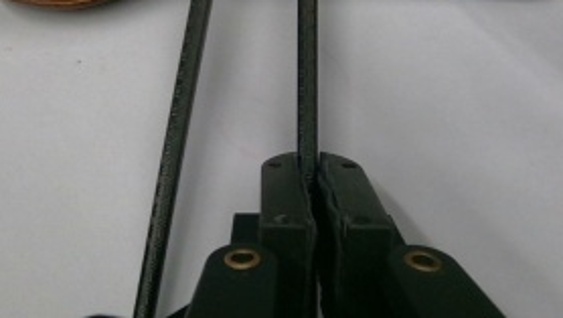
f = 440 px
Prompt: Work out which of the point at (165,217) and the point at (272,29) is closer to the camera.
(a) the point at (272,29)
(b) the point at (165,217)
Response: (b) the point at (165,217)

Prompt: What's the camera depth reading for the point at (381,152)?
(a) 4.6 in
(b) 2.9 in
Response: (a) 4.6 in

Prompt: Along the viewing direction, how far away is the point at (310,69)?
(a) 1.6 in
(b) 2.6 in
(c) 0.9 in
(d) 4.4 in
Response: (d) 4.4 in

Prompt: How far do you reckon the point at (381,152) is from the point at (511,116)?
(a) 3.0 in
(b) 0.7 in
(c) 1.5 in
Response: (c) 1.5 in

